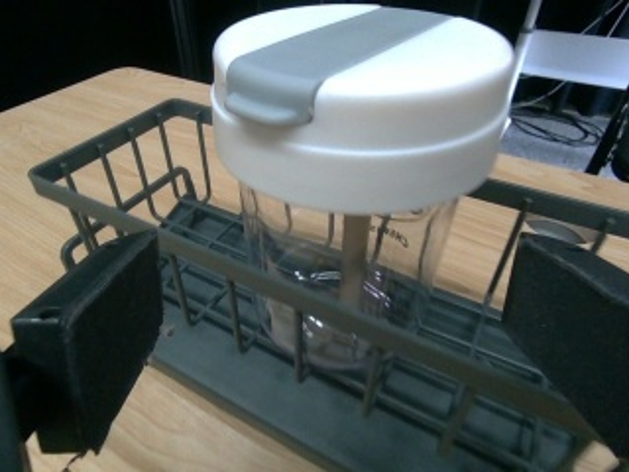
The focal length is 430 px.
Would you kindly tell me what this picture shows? It shows a gripper's two black fingers in front of a wire basket that holds a transparent container with a white and grey lid.
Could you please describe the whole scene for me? A clear container with a white and grey lid stands in a dark grey-green wire basket on a wooden-looking table. Two black gripper fingers reach in from the left and right edges of the view. In the background there is dark fabric, a pale folding chair or similar piece of furniture, and some cables on the floor.
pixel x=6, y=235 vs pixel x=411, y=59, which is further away pixel x=6, y=235
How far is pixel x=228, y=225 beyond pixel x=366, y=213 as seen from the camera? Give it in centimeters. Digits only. 18.6
